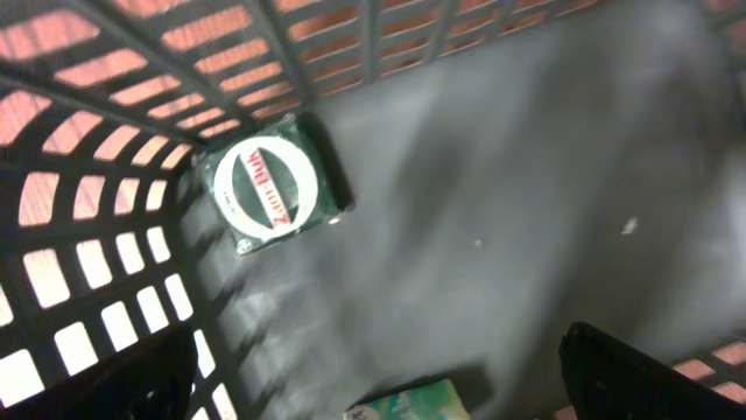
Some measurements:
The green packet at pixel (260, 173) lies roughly 138 mm from the fingertips.
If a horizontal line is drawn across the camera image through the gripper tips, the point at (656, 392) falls below it.
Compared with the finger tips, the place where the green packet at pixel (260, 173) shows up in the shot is higher.
